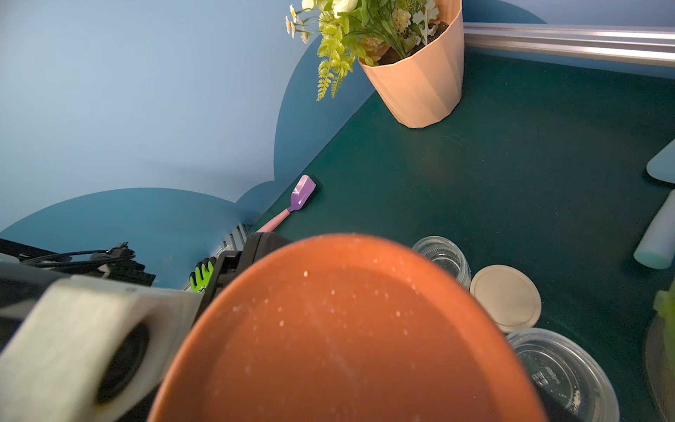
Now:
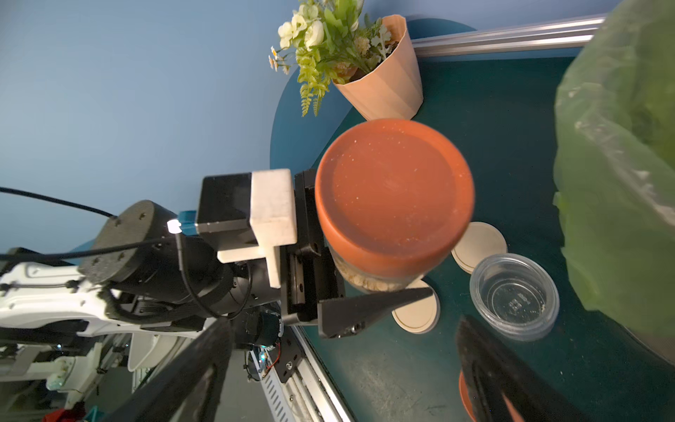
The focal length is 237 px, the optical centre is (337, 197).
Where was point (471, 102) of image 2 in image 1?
[520, 113]
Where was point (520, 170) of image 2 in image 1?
[571, 212]
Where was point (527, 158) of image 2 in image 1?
[582, 199]
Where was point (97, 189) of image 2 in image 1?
[77, 144]
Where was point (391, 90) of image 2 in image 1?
[427, 82]
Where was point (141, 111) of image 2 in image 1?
[130, 61]
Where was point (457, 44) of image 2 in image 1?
[518, 38]
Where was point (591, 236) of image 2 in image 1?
out of view
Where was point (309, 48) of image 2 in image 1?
[337, 14]
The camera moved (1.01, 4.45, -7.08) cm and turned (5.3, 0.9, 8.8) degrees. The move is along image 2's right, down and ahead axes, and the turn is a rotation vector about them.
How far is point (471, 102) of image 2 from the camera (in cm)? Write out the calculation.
Match in image 1: (520, 113)
Lens distortion: small, but non-square pixels can throw off triangulation
Depth by eye ≈ 53.0 cm
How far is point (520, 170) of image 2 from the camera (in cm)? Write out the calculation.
Match in image 1: (571, 212)
Lens distortion: small
With the camera's turn undone = (571, 212) rotated by (-5.3, -0.9, -8.8) degrees = (566, 198)
Shift in x = 566 - 520 = 46 px
Pixels from centre = 566 - 337 = 229 px
Depth = (focal length * move right - pixels from centre * move ahead) / shift = (237 * 1.01 - 229 * (-7.08)) / 46 = (239.37 - (-1621.32)) / 46 = 1860.69 / 46 = 40.4 cm
